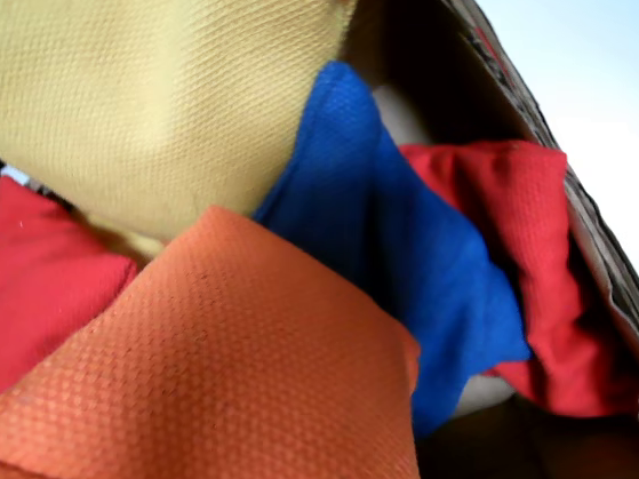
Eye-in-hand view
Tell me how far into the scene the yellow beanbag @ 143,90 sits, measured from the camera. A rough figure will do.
3 inches
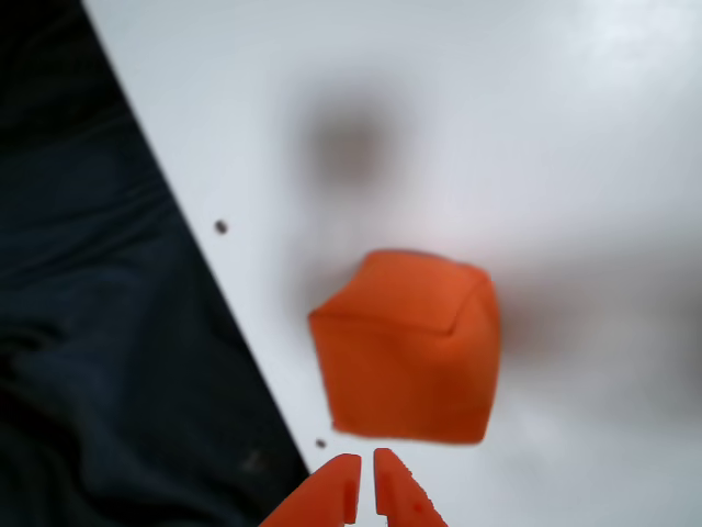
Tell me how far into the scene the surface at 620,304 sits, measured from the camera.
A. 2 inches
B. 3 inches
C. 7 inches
C.
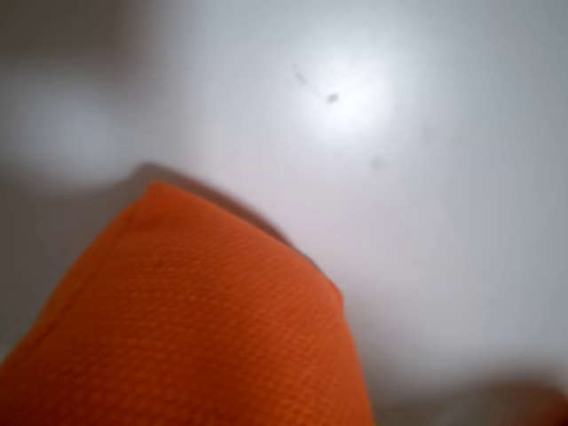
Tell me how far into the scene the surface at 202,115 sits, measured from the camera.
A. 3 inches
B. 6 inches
A.
